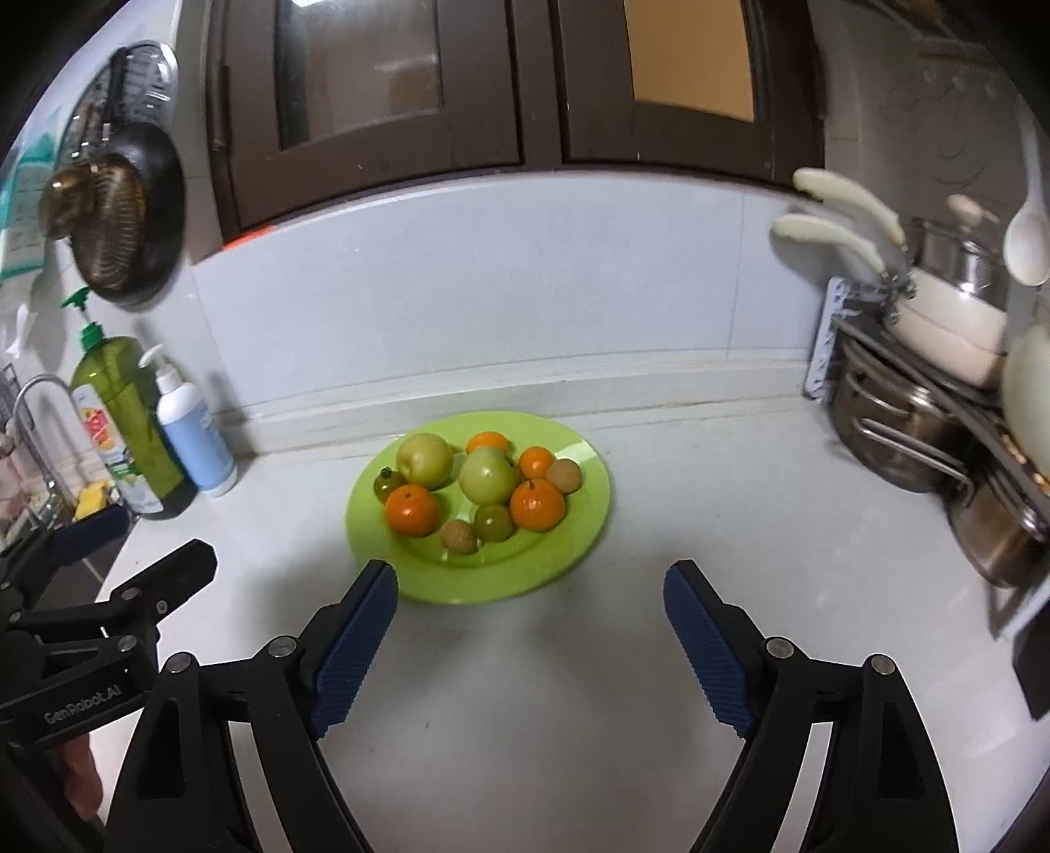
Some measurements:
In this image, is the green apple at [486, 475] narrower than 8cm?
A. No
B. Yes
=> B. Yes
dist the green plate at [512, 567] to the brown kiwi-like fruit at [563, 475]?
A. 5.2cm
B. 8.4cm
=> B. 8.4cm
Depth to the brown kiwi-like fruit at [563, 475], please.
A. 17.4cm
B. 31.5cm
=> B. 31.5cm
